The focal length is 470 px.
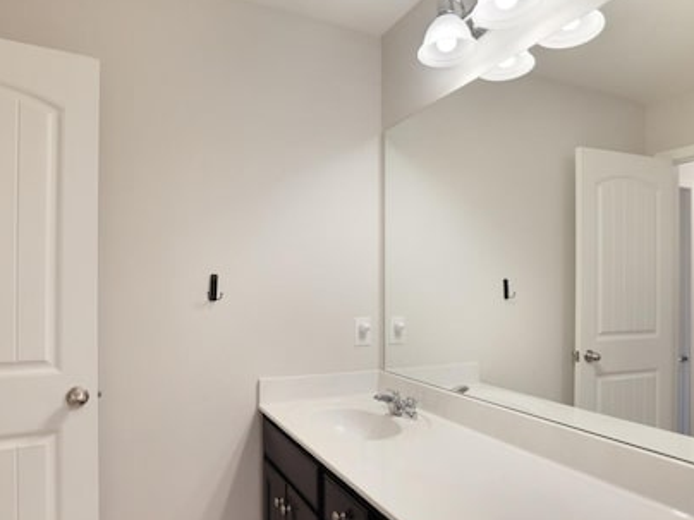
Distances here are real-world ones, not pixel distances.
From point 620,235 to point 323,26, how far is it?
1.51 metres

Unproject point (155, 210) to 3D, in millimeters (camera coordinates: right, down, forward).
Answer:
(-713, -178, 1777)

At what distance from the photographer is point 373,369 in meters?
2.14

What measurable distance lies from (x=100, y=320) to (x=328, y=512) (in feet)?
3.41

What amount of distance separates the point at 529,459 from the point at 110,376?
4.67 ft

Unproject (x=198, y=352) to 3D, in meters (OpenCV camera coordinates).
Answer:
(-0.58, 0.36, 1.80)

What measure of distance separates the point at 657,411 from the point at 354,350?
1208 millimetres

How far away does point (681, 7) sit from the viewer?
3.80ft

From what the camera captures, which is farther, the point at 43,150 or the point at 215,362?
the point at 215,362

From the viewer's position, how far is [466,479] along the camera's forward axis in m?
1.17

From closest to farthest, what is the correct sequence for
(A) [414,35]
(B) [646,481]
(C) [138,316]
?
(B) [646,481] < (C) [138,316] < (A) [414,35]

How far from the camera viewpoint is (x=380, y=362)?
2163 mm

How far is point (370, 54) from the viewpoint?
2236 mm

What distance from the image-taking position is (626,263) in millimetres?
1259

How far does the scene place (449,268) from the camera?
6.30 ft

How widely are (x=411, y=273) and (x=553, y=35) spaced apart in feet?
3.29

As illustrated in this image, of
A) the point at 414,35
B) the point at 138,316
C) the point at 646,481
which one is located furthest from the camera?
the point at 414,35

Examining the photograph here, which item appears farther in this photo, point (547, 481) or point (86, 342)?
point (86, 342)

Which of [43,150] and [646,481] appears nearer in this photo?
[646,481]

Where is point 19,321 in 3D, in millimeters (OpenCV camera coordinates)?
(-1007, 194, 1433)

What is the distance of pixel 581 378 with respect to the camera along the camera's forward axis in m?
1.35

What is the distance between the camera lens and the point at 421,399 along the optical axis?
1.86m

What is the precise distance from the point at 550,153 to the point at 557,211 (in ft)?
0.61
